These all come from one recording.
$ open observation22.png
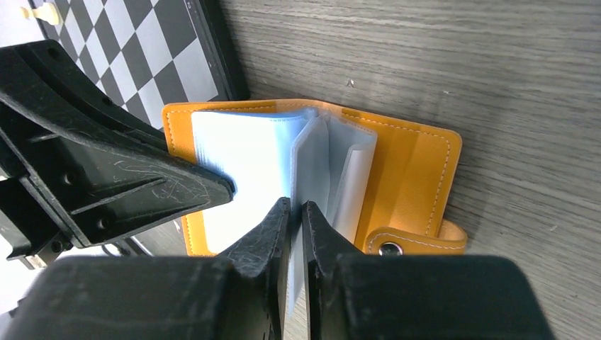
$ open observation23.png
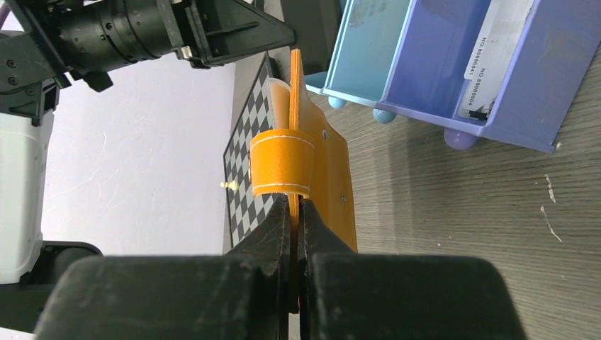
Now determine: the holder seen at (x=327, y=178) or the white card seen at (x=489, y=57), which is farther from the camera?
the white card
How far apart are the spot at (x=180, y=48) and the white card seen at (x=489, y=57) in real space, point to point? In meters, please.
about 0.234 metres
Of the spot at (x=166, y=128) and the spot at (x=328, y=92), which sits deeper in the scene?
the spot at (x=166, y=128)
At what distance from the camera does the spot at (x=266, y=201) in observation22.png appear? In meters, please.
about 0.169 metres
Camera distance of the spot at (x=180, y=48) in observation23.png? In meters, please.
about 0.256 metres
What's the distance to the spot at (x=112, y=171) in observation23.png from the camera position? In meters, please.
about 0.745 metres
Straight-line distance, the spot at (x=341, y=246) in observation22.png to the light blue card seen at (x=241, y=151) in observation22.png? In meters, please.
about 0.089 metres
